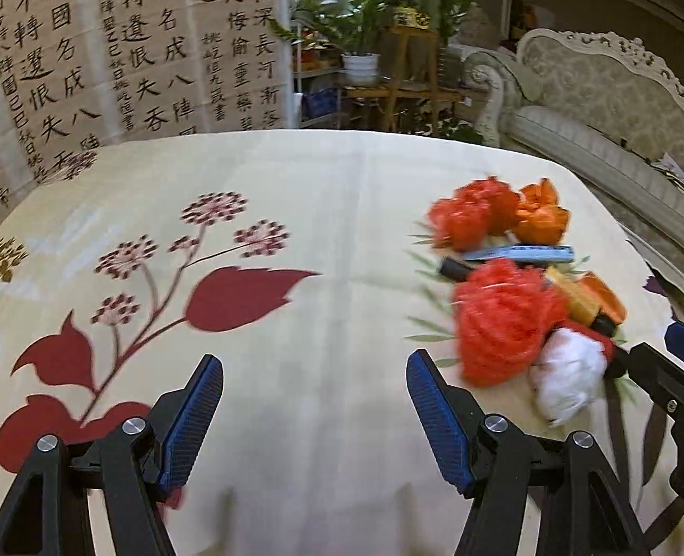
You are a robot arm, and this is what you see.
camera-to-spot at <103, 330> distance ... 0.166 m
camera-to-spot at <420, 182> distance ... 0.309 m
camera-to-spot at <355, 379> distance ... 0.159 m
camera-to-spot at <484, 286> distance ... 0.152 m
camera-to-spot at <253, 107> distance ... 0.979 m
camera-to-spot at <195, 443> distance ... 0.081 m
